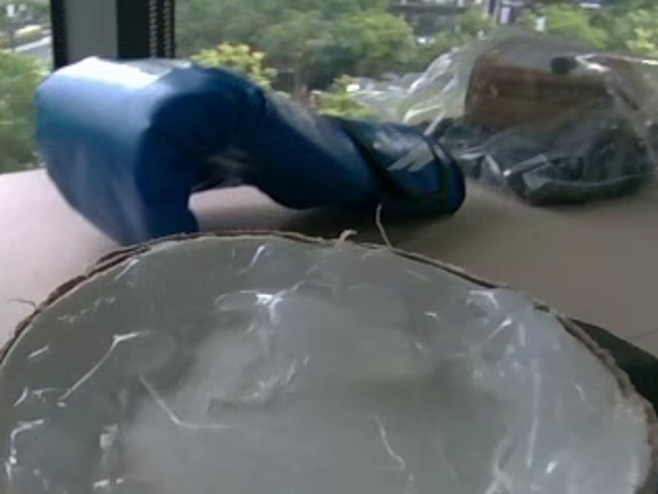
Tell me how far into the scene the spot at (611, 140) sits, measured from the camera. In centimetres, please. roughly 64.2 centimetres
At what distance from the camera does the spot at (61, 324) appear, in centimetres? roughly 7.1 centimetres
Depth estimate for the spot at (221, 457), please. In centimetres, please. roughly 6.6 centimetres
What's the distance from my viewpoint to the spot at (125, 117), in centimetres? roughly 40.8 centimetres
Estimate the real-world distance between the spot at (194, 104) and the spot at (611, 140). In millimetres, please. roughly 361 millimetres
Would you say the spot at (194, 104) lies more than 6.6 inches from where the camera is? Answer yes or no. yes
